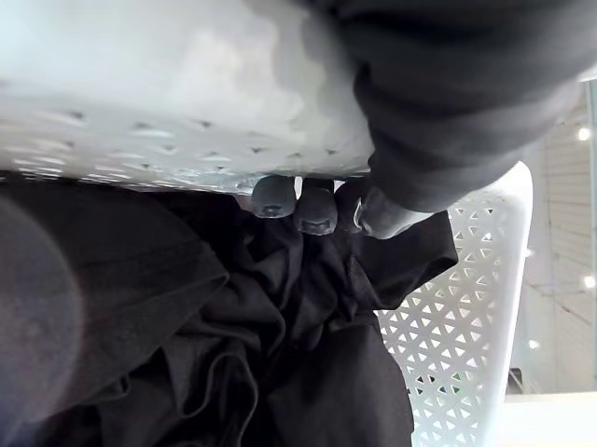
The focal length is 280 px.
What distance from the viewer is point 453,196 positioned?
0.069 metres

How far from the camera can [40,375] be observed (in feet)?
0.254

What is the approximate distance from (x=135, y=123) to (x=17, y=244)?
0.190ft

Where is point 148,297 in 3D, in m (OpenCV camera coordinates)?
(-0.053, 0.022, 0.095)

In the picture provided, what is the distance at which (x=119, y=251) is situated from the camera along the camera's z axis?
0.312ft

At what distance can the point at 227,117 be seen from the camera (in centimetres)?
6.0

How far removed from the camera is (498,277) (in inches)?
7.01

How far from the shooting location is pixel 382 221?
0.309 feet

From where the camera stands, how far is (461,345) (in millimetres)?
195

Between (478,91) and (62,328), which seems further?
(62,328)

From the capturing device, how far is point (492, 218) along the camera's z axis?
176 mm

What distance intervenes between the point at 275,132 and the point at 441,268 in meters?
0.125

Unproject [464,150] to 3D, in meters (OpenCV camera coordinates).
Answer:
(0.030, -0.015, 0.053)

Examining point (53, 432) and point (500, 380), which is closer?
point (53, 432)

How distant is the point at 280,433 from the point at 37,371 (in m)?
0.082

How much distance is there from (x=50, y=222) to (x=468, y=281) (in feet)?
0.720

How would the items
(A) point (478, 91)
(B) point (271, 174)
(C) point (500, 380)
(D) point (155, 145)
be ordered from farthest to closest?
1. (C) point (500, 380)
2. (B) point (271, 174)
3. (D) point (155, 145)
4. (A) point (478, 91)

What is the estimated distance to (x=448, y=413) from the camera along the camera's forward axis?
199mm

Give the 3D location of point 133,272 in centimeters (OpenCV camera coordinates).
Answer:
(-5.8, 1.4, 9.5)

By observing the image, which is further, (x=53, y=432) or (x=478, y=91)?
(x=53, y=432)

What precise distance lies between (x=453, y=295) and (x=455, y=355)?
0.139ft

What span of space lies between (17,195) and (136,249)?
0.036 meters

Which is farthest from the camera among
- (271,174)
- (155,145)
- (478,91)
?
(271,174)
